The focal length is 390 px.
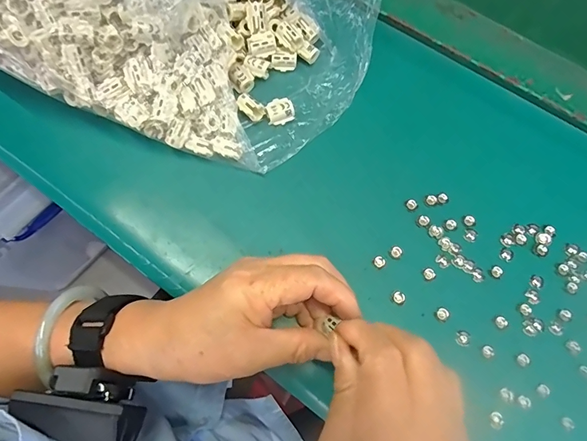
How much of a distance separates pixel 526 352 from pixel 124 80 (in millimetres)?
344

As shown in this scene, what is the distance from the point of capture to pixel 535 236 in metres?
0.295

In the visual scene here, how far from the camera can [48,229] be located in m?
0.878

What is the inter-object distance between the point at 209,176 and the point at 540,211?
0.864 feet

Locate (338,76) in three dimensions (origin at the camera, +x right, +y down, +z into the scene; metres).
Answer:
(0.039, -0.124, 0.340)

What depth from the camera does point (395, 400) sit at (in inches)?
6.74

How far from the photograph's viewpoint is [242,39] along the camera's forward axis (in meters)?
0.327

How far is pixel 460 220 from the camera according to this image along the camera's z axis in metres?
0.299

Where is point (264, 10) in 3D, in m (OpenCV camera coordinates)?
(-0.025, -0.175, 0.329)

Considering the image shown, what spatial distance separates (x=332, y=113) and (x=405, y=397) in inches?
8.81

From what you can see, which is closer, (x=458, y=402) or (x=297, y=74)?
(x=458, y=402)

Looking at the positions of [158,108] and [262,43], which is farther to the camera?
[262,43]

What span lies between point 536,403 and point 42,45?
40.8cm

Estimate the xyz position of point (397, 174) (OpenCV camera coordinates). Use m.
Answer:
(0.082, -0.036, 0.311)

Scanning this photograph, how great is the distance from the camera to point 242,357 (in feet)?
0.720

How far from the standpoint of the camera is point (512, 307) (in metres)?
0.279

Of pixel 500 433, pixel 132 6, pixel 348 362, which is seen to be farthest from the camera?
pixel 132 6

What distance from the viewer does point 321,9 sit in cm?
32.0

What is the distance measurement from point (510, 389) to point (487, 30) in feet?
0.981

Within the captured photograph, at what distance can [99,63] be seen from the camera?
28.7cm

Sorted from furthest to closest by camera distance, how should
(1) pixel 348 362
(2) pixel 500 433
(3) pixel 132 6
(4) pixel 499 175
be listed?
(4) pixel 499 175, (3) pixel 132 6, (2) pixel 500 433, (1) pixel 348 362

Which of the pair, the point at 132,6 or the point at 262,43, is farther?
the point at 262,43

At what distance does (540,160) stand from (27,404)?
395 millimetres
